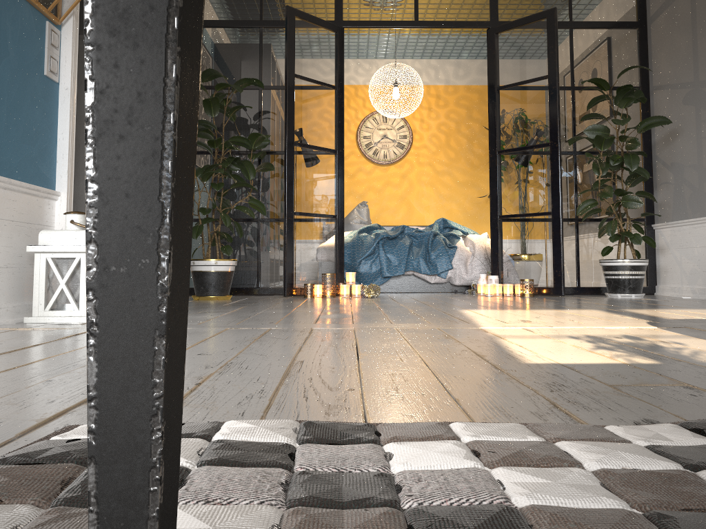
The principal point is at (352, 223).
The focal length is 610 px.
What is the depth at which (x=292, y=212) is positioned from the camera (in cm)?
477

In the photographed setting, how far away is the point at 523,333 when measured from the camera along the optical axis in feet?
6.91

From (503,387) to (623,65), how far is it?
16.2ft

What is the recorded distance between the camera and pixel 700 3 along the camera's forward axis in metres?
4.54

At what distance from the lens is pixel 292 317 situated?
2836 millimetres

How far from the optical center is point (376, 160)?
25.8ft

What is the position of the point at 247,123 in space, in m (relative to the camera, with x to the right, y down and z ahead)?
(-0.91, -0.85, 5.24)

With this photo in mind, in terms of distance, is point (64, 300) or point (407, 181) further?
point (407, 181)

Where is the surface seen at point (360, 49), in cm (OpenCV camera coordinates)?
(9, -218, 766)

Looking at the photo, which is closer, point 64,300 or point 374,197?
point 64,300

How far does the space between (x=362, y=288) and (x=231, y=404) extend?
3846 millimetres

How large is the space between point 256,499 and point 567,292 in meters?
5.02

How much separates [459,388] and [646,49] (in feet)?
16.8

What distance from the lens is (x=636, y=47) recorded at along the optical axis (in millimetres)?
5333

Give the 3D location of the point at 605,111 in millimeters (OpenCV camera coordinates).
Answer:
(2190, -968, 5288)

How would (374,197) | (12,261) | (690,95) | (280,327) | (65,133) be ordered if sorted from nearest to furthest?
(280,327)
(12,261)
(65,133)
(690,95)
(374,197)

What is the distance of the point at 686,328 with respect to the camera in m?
2.27

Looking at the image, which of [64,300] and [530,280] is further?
[530,280]

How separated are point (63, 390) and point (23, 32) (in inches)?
83.3

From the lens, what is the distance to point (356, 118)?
7.95m

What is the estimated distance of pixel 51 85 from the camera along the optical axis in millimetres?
2907

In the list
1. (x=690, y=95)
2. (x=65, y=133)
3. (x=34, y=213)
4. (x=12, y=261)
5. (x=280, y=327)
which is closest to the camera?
(x=280, y=327)

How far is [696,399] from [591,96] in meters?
4.71
